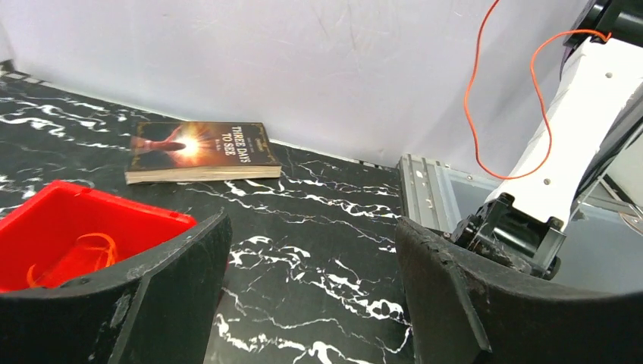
To get the red plastic bin seen at (70,211) more centred, should the arm rotate the camera a bit left?
yes
Relative to the gripper in the camera image, which side does the book leave unoccupied, left or right?
right
If I slice the image with a vertical cut through the gripper, which piece, left or right, would not contain the book?
right
